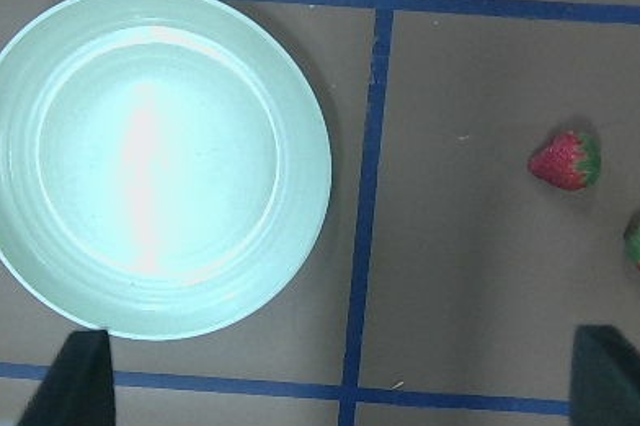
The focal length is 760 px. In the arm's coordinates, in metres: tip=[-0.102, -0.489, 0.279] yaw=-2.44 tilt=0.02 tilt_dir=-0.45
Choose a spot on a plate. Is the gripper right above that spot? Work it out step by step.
Plate: at (151, 149)
Spot straight below the gripper: (320, 138)
Offset right in the picture: about -0.096 m
Offset up in the picture: about -0.007 m
Picture right, in the arm's axes = (cos(yaw), sin(yaw)) = (cos(-2.44), sin(-2.44)) = (-0.764, -0.645)
Picture up, in the arm's axes = (-sin(yaw), cos(yaw)) = (0.645, -0.764)
Move = offset right * picture right + offset up * picture up = -0.096 * (-0.764, -0.645) + (-0.007) * (0.645, -0.764) = (0.069, 0.067) m
New position = tip + move = (-0.102, -0.489) + (0.069, 0.067) = (-0.033, -0.422) m
Distance to move = sqrt(0.069^2 + 0.067^2) = 0.096 m
Lined up (within 0.02 m)? 0.096 >= 0.02, so no
